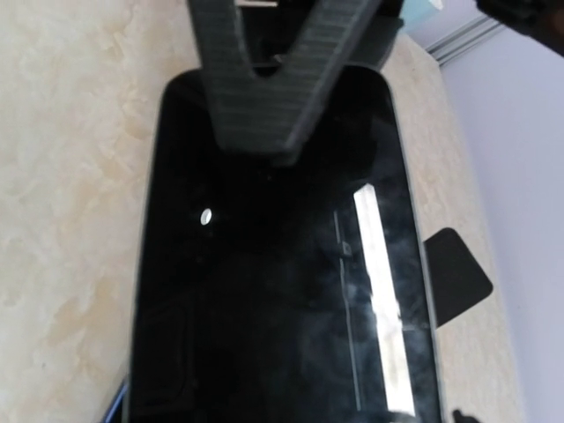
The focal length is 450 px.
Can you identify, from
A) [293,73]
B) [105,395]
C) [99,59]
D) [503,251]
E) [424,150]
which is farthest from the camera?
[503,251]

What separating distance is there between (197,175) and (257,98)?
3.8 cm

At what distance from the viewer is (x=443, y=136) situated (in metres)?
0.667

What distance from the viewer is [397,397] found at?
0.092m

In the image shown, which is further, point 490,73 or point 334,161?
point 490,73

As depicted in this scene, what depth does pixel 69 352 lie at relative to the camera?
211 millimetres

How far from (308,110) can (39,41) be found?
0.820 feet

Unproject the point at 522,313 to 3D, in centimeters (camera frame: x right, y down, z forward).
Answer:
(36.8, 15.3, 61.8)

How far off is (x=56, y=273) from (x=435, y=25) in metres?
0.782

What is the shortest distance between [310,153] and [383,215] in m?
0.026

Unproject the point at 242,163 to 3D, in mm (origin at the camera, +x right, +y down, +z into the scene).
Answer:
(-9, -13, 118)

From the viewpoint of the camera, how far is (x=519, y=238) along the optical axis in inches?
25.52

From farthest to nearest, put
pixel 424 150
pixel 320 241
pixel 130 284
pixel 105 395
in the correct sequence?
1. pixel 424 150
2. pixel 130 284
3. pixel 105 395
4. pixel 320 241

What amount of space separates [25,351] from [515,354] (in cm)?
64.8

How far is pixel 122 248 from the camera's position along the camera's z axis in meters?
0.253

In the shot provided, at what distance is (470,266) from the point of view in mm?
294

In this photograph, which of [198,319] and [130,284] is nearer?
[198,319]

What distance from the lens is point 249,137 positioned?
0.280ft

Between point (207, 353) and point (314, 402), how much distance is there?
2.6cm

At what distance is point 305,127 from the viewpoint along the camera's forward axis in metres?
0.086

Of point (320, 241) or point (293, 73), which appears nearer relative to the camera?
point (293, 73)

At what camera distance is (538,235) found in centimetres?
62.6

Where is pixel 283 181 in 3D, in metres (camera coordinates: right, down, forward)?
(0.001, -0.008, 0.116)
